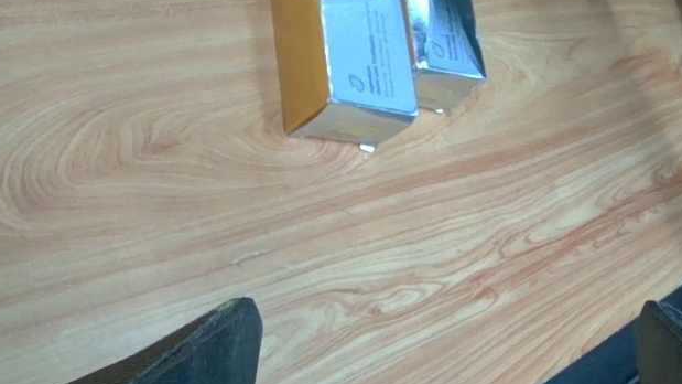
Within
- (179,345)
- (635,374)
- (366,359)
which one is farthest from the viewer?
(635,374)

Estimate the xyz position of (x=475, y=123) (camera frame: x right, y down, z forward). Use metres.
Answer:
(0.078, -0.040, 0.408)

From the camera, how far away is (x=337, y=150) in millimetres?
351

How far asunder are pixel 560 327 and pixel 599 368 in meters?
0.041

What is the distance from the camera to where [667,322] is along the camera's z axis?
4.75 inches

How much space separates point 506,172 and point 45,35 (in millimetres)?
241

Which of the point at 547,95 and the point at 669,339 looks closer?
the point at 669,339

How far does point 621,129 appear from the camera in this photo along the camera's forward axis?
1.598 ft

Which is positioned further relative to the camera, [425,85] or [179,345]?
[425,85]

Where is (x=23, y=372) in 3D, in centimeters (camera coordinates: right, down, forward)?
(-10.5, 6.1, 25.4)

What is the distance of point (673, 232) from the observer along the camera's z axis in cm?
48.5

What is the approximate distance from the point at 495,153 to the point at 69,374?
0.822 feet

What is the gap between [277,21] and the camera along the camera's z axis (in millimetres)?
350

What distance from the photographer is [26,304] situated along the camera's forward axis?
26.2 centimetres

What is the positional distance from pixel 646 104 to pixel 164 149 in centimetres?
36.8

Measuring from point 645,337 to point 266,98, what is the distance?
0.774ft

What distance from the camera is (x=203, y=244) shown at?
301 millimetres

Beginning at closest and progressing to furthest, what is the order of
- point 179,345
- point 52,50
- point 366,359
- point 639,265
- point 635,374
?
point 179,345
point 52,50
point 366,359
point 635,374
point 639,265

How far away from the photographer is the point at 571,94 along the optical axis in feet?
1.530

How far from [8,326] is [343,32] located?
17.4 cm

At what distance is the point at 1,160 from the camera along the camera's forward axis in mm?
273

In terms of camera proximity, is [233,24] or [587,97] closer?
[233,24]

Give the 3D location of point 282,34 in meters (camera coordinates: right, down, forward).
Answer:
(-0.025, -0.073, 0.345)
